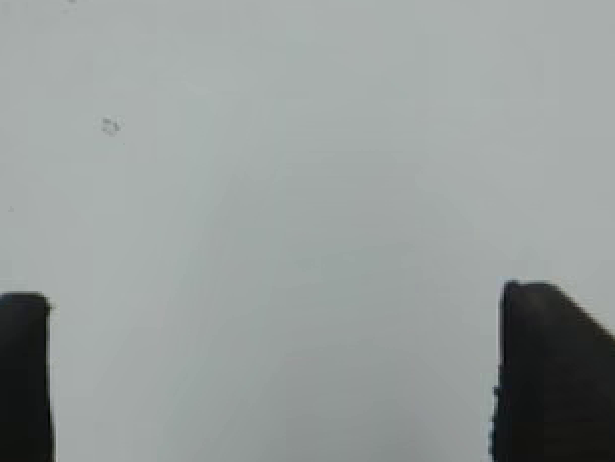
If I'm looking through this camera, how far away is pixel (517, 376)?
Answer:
Around 11.3 centimeters
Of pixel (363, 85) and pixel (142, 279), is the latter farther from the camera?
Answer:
No
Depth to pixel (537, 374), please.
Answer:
Around 10.7 centimeters
